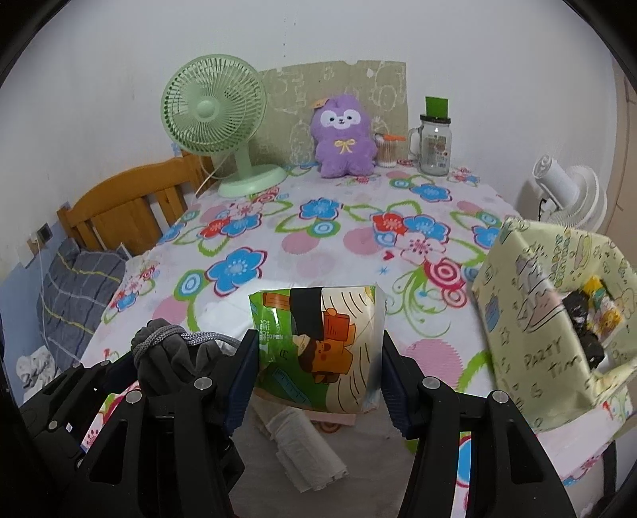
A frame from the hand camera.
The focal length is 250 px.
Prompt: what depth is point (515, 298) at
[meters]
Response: Around 0.134 meters.

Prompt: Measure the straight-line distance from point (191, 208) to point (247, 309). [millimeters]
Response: They're about 418 millimeters apart.

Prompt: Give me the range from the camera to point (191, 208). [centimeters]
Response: I'd say 50.1 centimeters.

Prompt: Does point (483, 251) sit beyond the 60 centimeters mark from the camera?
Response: No

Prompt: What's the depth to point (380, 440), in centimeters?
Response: The camera is 14.1 centimeters from point (380, 440).

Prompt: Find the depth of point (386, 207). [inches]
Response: Close to 15.1 inches.

